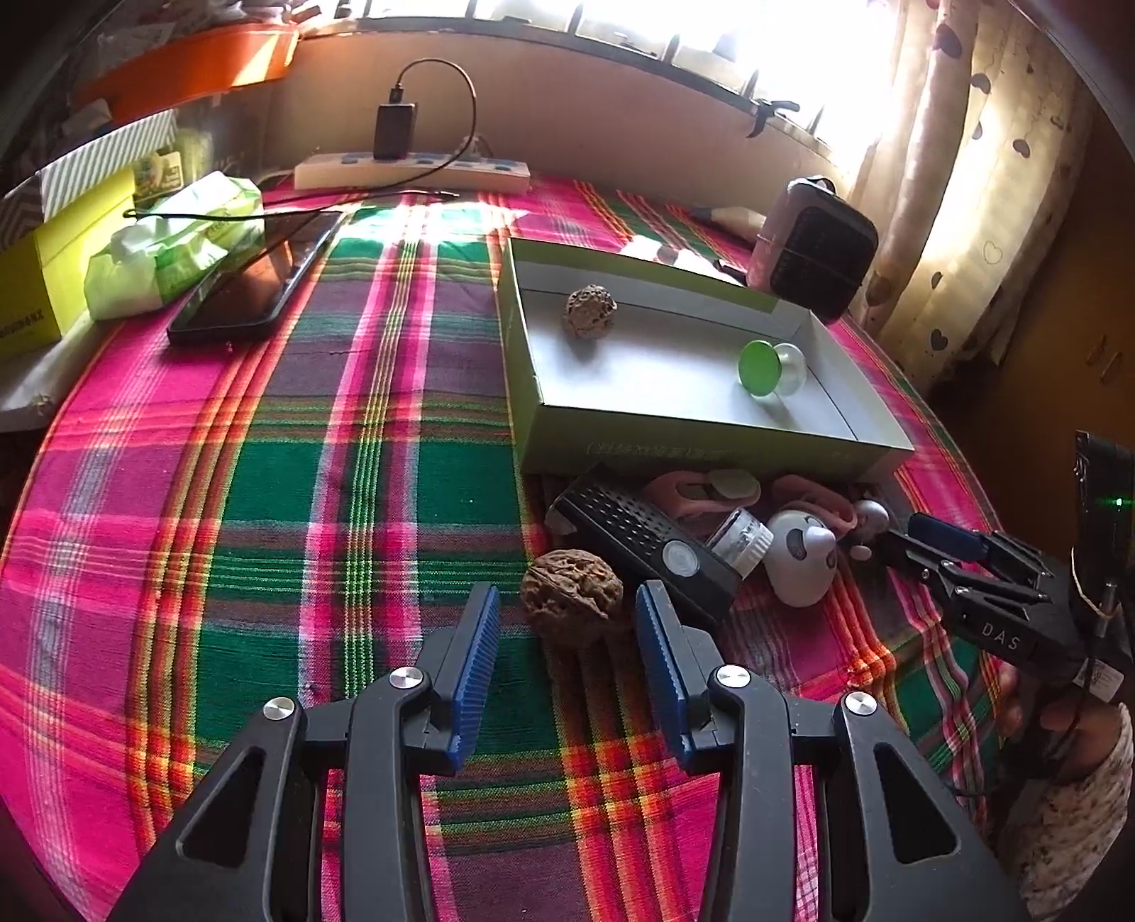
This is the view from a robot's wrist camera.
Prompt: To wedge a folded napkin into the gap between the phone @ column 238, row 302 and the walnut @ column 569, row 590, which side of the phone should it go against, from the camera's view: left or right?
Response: right

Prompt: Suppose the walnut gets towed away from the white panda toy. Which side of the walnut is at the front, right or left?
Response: left

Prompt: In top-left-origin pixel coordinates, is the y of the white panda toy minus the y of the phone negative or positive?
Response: positive

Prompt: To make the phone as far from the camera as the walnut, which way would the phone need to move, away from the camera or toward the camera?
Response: toward the camera

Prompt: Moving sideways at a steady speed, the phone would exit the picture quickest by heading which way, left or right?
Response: left

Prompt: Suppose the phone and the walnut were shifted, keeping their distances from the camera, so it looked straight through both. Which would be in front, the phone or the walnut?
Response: the walnut

